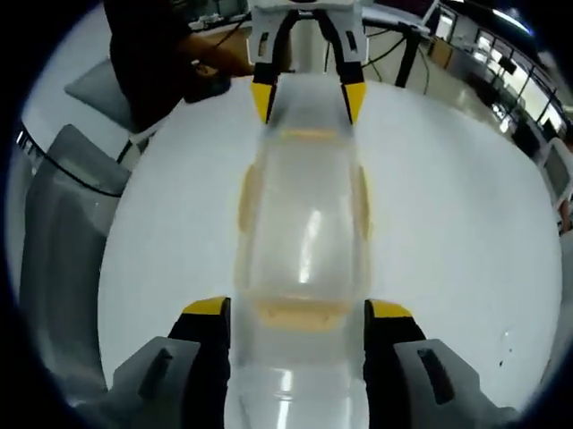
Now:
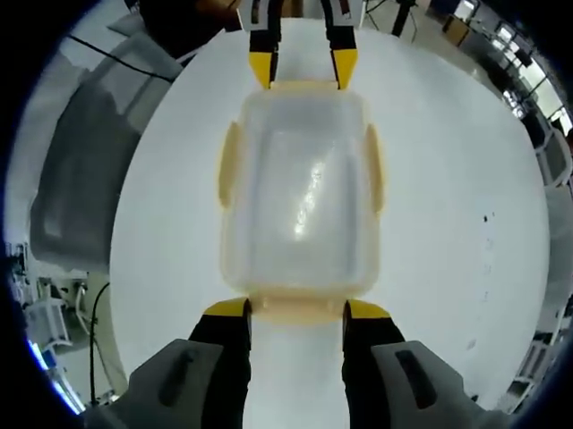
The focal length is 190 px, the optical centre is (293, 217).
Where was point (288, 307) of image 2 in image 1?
moved
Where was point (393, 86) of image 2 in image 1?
[431, 225]
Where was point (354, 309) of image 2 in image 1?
on the gripper
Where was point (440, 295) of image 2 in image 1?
out of view
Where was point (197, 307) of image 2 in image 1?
out of view
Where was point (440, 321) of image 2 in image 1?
out of view
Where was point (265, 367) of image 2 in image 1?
out of view
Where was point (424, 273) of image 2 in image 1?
out of view
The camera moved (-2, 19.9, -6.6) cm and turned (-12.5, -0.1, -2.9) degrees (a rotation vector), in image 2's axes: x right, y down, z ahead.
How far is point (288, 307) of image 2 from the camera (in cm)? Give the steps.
Match in image 1: it moved, so can't triangulate
Depth by eye ≈ 11.4 cm
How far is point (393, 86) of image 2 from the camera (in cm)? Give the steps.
Match in image 1: (431, 225)
Lens distortion: too large to triangulate
Depth by eye ≈ 22.7 cm
